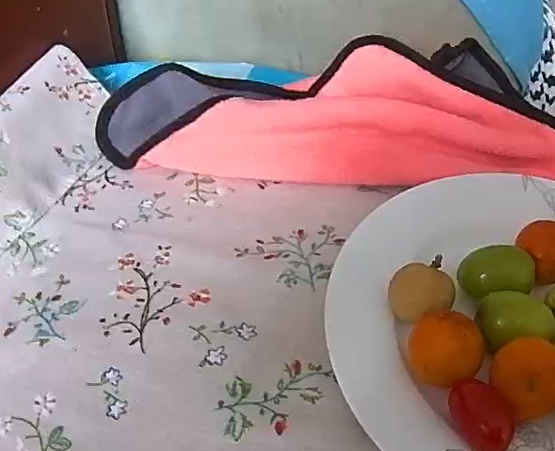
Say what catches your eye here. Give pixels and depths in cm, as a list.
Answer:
- flowery tabletop [104, 348]: 26.3 cm

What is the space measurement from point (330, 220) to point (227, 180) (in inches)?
2.57

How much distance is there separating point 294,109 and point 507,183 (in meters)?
0.123

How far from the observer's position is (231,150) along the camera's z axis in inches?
13.38

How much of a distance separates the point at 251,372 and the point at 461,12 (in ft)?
0.872

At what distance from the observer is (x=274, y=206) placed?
334 millimetres

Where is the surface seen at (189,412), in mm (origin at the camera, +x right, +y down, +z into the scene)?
(-36, 75, 240)

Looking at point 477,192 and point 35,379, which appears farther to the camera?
point 477,192

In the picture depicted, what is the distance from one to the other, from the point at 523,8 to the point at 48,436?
36.1cm

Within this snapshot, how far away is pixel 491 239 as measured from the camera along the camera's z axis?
0.987 ft

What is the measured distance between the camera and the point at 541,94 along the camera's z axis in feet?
1.650

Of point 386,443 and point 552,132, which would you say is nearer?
point 386,443

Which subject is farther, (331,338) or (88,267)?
(88,267)

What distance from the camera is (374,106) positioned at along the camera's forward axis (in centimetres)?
33.7

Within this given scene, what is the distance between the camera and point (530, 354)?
220mm

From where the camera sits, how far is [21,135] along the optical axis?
1.154ft

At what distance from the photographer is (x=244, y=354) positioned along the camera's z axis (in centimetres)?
26.0

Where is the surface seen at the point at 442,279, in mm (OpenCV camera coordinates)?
(70, 22, 256)
